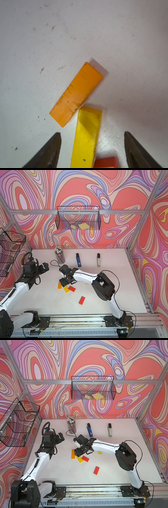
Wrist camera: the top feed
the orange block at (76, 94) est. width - 1.1 inches
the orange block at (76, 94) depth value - 4.9 inches
